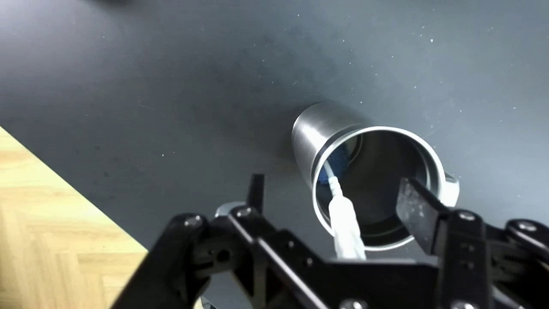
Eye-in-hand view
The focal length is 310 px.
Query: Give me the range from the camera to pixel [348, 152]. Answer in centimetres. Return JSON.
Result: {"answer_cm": 42.2}
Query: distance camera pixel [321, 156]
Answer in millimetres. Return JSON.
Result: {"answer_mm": 214}
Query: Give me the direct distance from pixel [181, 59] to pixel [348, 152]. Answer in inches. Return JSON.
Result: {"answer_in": 9.9}
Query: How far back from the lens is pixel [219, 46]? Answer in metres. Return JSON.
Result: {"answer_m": 0.403}
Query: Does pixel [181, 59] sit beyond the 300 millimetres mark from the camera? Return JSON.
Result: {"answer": true}
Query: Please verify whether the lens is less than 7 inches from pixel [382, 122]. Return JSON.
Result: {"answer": false}
